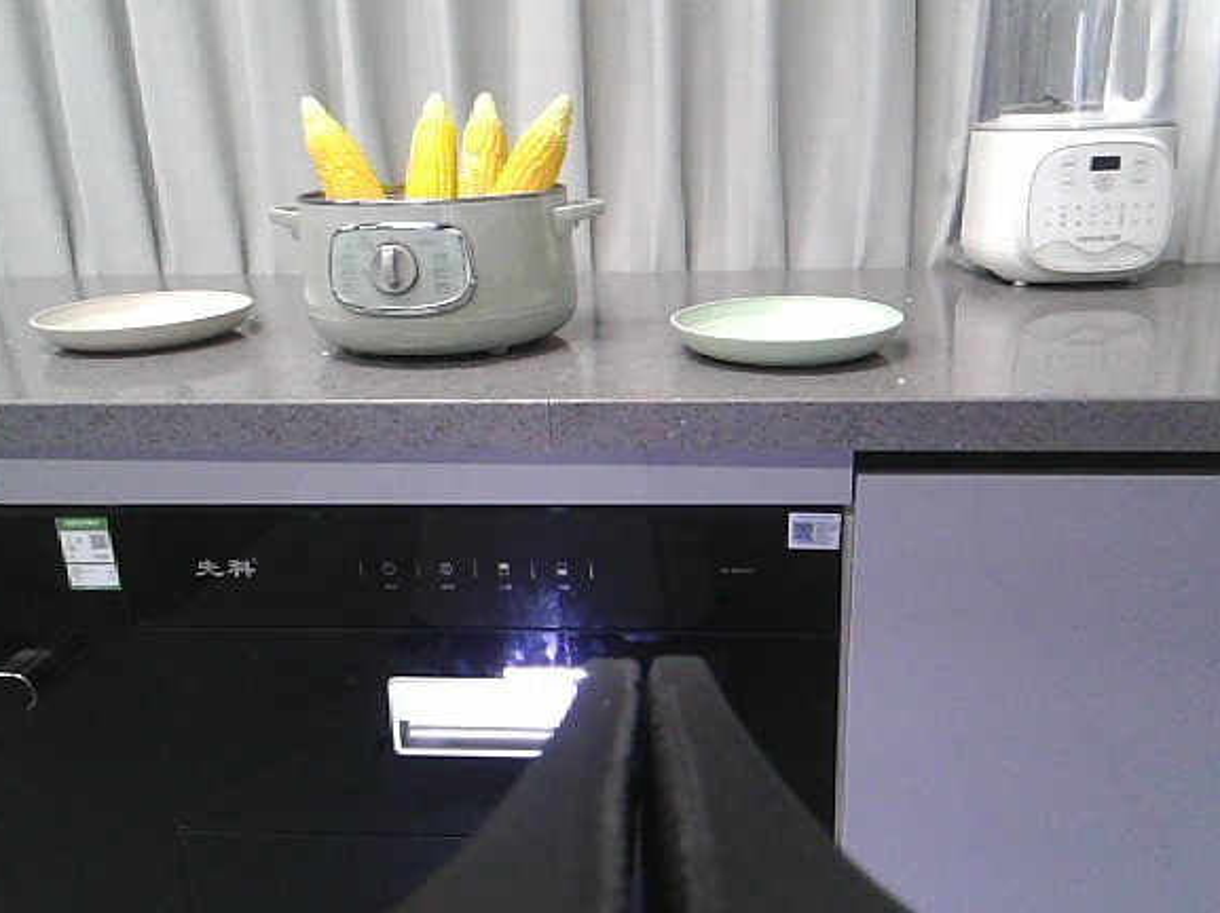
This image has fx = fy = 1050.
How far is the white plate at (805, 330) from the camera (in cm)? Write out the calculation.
Actual span ≈ 18.8 cm
Opposite edges: (679, 330), (895, 330)
Span in pixels = 895 − 679 = 216 px
Depth = focal length × actual span / span in pixels = 1050 × 18.8 / 216 = 91.4 cm
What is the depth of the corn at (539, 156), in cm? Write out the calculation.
Actual span ≈ 9.4 cm
Opposite edges: (520, 191), (570, 101)
Span in pixels = √((570 − 520)² + (191 − 101)²) = 103 px
Depth = focal length × actual span / span in pixels = 1050 × 9.4 / 103 = 95.8 cm
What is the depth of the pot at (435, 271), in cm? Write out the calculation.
Actual span ≈ 23.7 cm
Opposite edges: (304, 275), (573, 268)
Span in pixels = √((573 − 304)² + (275 − 268)²) = 269 px
Depth = focal length × actual span / span in pixels = 1050 × 23.7 / 269 = 92.5 cm
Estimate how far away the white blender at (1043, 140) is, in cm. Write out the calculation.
Actual span ≈ 21.3 cm
Opposite edges: (971, 139), (1173, 142)
Span in pixels = √((1173 − 971)² + (142 − 139)²) = 202 px
Depth = focal length × actual span / span in pixels = 1050 × 21.3 / 202 = 110.7 cm
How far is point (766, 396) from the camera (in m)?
0.782
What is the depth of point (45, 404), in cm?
81.3
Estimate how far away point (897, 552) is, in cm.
80.3
